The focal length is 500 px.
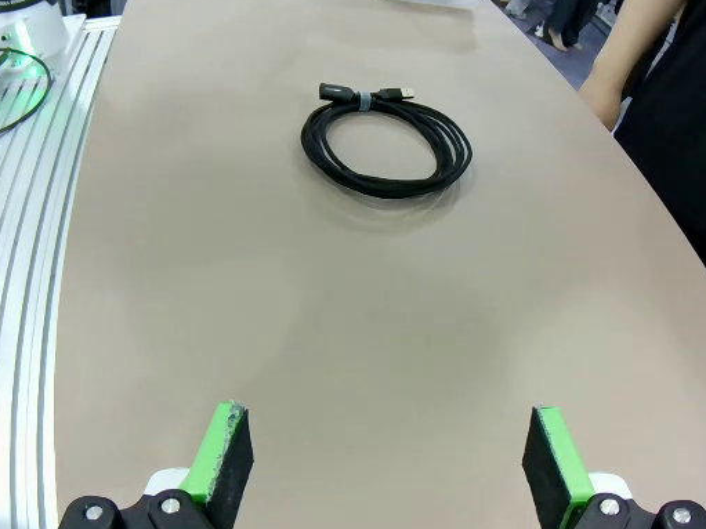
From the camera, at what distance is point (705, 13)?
498 millimetres

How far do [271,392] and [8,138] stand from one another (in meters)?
0.62

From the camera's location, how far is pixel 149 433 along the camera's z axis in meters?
0.27

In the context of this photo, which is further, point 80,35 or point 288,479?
point 80,35

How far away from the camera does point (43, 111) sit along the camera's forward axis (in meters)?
0.66

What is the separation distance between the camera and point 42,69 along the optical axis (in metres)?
0.70

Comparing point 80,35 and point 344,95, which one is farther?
point 80,35

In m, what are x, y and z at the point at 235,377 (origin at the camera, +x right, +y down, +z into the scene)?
(-0.074, 0.071, 0.304)

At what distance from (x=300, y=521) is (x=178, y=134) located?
0.34 metres

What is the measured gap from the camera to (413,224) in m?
0.41

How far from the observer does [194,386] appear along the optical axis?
29.6 cm

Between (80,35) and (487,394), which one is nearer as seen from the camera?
(487,394)

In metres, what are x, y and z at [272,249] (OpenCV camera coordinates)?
(-0.060, -0.011, 0.370)

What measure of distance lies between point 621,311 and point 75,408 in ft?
1.39

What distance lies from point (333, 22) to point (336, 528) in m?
0.59

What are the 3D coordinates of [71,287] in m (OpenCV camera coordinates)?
(-0.203, 0.016, 0.323)

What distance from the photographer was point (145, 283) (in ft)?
1.10

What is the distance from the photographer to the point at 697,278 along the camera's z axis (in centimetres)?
42.9

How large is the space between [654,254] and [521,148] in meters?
0.18

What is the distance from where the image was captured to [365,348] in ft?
1.09

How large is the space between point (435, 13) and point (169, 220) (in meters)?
0.54

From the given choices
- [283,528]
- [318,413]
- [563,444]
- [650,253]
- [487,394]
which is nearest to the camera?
[563,444]

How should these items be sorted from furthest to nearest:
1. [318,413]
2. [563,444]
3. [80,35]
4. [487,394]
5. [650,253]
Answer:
1. [80,35]
2. [650,253]
3. [487,394]
4. [318,413]
5. [563,444]
